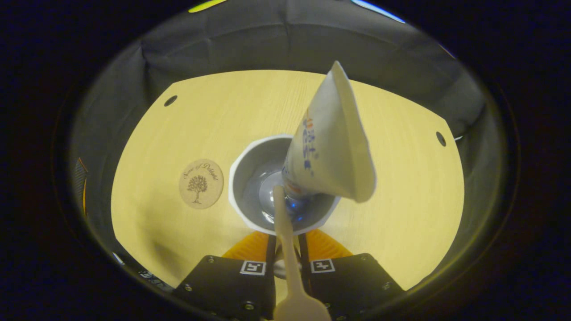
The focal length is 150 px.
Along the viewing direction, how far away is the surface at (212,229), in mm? 177 mm
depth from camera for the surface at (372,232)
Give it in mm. 165 mm
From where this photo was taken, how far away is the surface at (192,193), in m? 0.20 m
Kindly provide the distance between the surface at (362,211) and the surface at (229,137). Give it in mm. 256 mm
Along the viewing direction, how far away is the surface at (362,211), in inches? 7 in
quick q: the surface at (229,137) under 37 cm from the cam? yep
